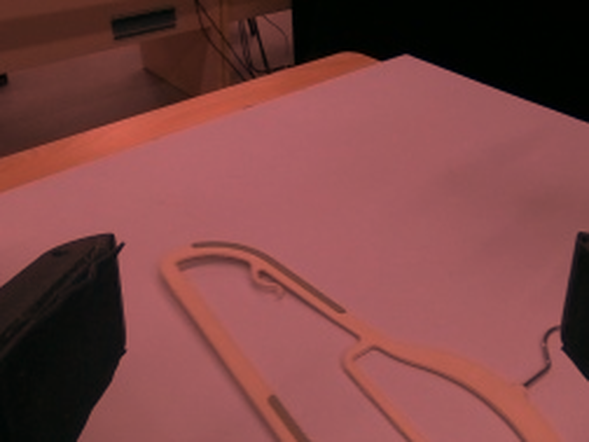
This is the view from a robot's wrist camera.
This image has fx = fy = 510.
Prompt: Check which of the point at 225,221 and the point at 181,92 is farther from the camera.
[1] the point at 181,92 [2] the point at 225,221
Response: 1

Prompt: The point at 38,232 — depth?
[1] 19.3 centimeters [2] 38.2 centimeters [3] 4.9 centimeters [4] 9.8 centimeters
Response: 2

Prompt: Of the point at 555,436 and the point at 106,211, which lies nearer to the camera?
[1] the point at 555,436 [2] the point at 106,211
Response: 1

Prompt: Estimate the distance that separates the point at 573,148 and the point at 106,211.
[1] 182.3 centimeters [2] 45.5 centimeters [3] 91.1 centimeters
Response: 2

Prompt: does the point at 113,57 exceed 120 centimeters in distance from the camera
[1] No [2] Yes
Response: 2

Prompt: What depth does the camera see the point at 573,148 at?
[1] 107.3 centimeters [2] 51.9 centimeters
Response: 2

